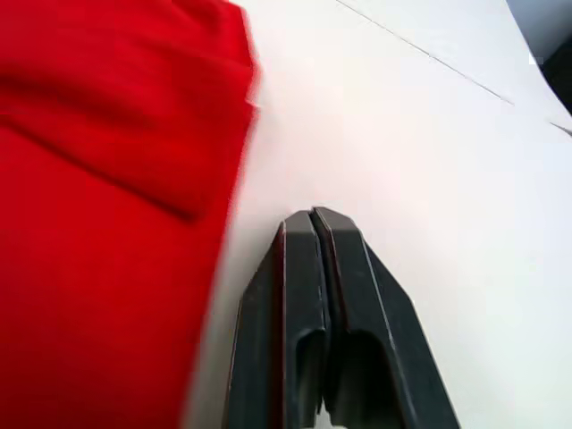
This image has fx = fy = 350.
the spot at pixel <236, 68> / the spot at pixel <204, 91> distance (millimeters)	14
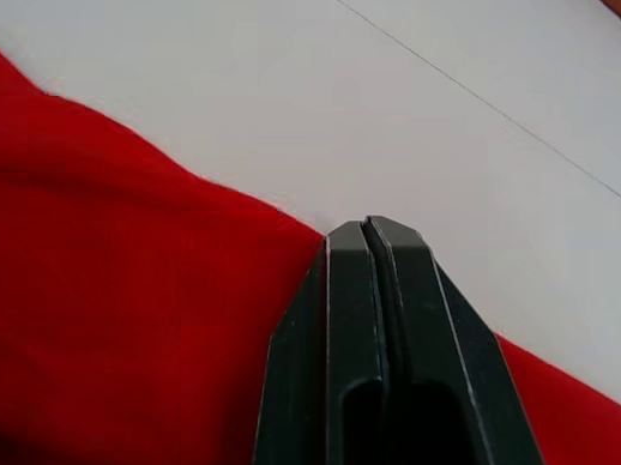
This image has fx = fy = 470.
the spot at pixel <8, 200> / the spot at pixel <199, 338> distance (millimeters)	43
